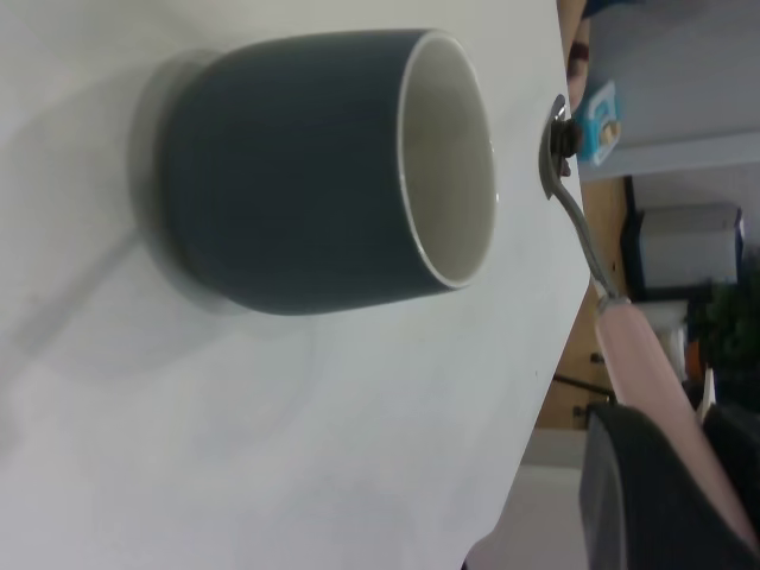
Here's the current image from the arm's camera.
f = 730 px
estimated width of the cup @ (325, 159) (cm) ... 11.3
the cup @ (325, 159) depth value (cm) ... 20.0
